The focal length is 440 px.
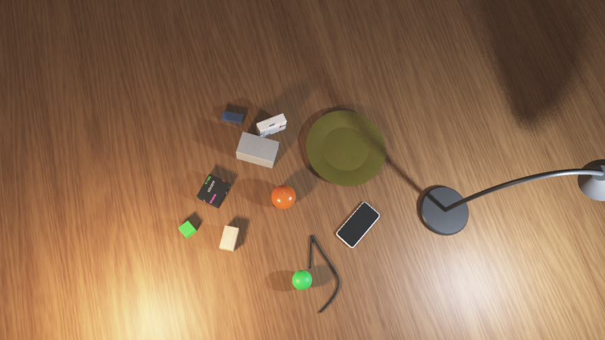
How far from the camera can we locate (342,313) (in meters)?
1.298

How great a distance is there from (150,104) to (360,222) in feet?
2.531

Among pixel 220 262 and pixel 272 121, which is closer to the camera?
pixel 220 262

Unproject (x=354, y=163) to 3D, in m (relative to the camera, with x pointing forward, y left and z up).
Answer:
(1.442, -0.167, 0.021)

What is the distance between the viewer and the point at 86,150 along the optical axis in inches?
53.68

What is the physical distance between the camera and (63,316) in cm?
121.6

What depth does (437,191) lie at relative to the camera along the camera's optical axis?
142.9cm

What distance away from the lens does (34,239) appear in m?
1.268

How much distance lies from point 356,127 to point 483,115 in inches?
18.30

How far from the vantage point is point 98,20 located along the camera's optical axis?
4.934 ft

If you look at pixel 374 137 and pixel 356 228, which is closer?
pixel 356 228

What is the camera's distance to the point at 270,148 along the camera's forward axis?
136.3cm

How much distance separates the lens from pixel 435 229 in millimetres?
1389

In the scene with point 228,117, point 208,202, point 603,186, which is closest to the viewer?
point 603,186

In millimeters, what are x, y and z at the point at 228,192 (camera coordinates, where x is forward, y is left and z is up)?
(1371, 228, -70)

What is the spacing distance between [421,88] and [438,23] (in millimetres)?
289

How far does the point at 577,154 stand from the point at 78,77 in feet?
5.578
